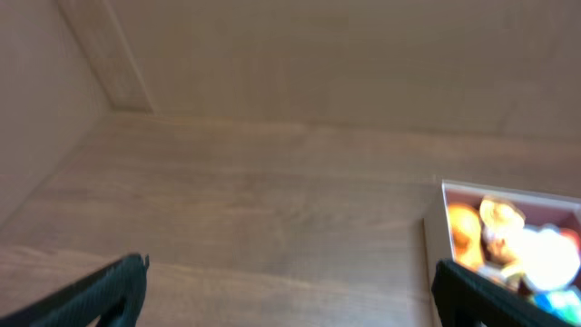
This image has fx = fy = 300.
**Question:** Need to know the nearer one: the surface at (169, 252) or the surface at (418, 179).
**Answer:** the surface at (169, 252)

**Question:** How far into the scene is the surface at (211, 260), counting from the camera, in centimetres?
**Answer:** 46.5 cm

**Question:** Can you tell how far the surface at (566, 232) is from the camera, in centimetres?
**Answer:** 42.6 cm

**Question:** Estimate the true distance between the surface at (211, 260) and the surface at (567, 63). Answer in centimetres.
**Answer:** 70.7 cm

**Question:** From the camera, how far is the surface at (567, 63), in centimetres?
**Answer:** 52.3 cm

